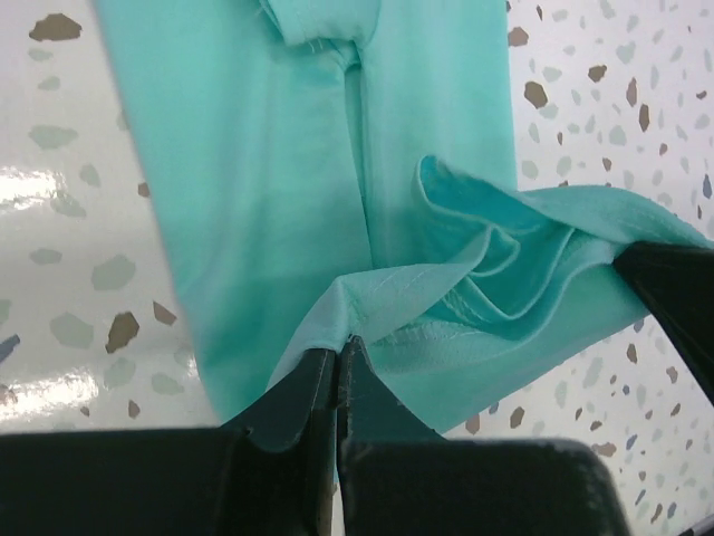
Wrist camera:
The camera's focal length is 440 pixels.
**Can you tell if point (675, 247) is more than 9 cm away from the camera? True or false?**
true

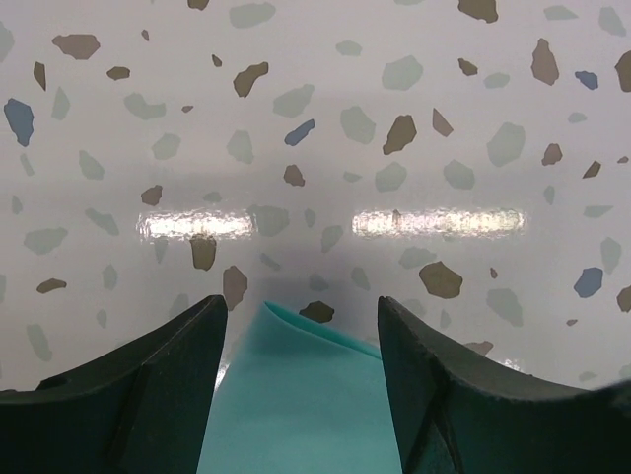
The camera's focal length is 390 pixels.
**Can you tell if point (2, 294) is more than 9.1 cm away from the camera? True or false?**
true

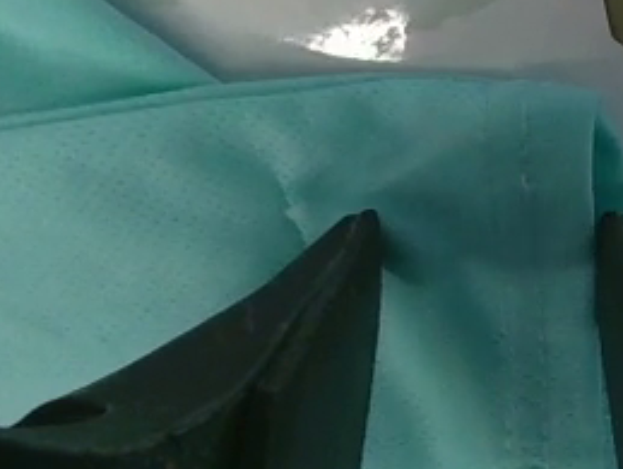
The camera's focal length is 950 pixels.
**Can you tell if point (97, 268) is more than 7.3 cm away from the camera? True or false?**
true

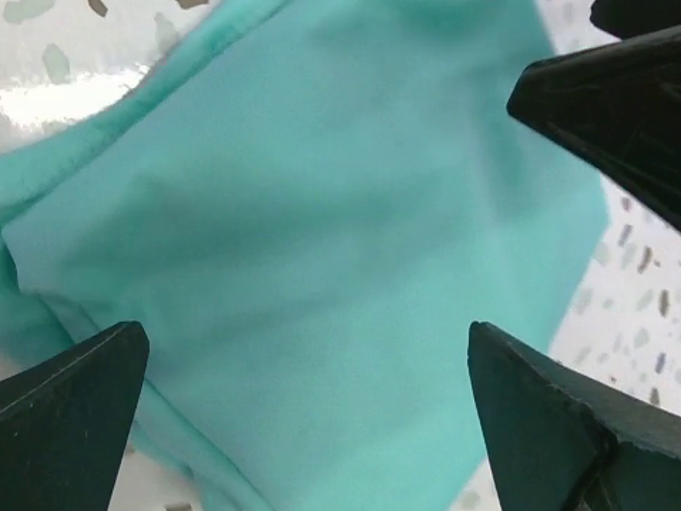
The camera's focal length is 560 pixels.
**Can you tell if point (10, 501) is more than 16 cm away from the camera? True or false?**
false

